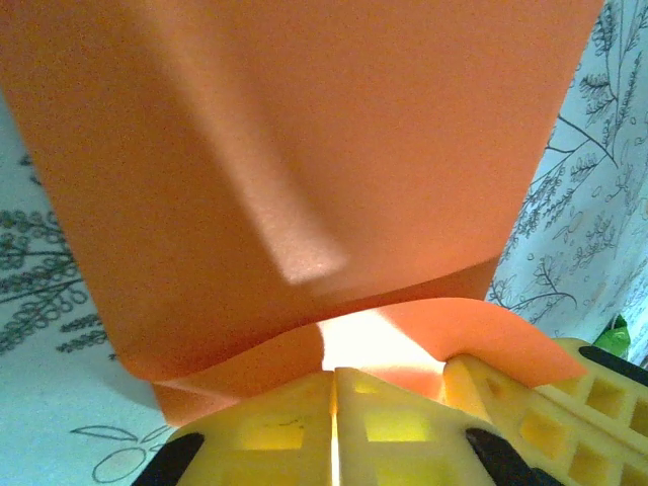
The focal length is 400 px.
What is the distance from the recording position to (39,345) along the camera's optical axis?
0.053 meters

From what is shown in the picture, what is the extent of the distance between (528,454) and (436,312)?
1.68 inches

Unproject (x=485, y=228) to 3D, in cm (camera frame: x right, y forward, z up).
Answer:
(4.4, 10.8, 0.4)

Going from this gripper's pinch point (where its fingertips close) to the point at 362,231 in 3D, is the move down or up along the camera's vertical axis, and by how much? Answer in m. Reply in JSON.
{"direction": "up", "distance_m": 0.037}

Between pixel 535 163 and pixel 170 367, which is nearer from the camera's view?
pixel 170 367

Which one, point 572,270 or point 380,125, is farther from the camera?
point 572,270

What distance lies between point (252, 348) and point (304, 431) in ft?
0.062

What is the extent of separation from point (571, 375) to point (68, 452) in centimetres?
12.5

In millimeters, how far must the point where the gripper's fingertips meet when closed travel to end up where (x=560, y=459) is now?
63

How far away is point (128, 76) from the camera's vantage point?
0.147ft

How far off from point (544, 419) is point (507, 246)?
0.051 metres

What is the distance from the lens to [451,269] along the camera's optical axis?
0.108m

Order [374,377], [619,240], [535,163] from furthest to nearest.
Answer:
[619,240] > [535,163] > [374,377]

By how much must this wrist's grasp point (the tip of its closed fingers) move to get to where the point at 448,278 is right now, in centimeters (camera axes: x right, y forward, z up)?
(3.2, 1.6, 2.5)

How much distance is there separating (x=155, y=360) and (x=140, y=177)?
1.24 inches

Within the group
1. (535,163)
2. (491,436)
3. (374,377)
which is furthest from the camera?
(535,163)

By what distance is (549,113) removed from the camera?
0.102 meters

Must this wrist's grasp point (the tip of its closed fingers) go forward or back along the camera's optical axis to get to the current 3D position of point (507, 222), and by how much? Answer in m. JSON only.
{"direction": "forward", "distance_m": 0.020}

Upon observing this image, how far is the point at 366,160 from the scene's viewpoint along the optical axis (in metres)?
0.072

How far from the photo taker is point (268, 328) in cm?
7.7

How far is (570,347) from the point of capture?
0.402 ft

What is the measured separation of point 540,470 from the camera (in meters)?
0.098

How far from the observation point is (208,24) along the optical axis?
0.047 metres

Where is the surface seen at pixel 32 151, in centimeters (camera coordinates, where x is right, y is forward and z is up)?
(-3.3, 4.3, 1.0)

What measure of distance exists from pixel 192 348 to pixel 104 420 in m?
0.018

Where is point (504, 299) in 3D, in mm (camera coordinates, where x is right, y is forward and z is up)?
(64, 141, -20)
